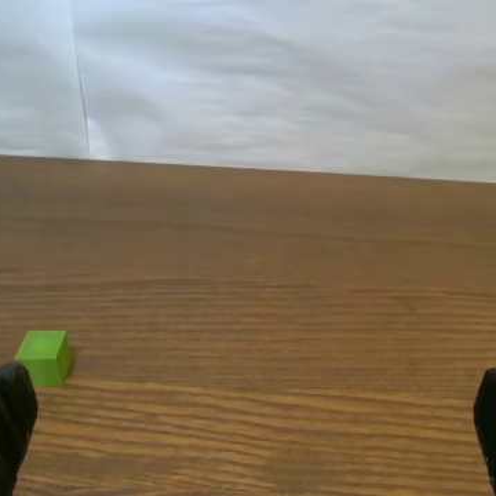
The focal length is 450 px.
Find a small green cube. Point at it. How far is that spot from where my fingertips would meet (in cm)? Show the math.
Where the fingertips would meet: pixel (254, 391), depth: about 9.9 cm
Small green cube: pixel (44, 353), depth: about 29.1 cm
Ahead = object depth - fingertip depth = 29.1 - 9.9 = 19.2 cm
Right of the fingertips: about -13.5 cm
Down from the fingertips: about 3.5 cm
Total distance = sqrt(ahead^2 + right^2 + down^2) = sqrt(19.2^2 + (-13.5)^2 + 3.5^2) = 23.7 cm
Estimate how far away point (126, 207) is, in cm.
52.3
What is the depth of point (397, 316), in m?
0.386
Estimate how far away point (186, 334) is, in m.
0.352
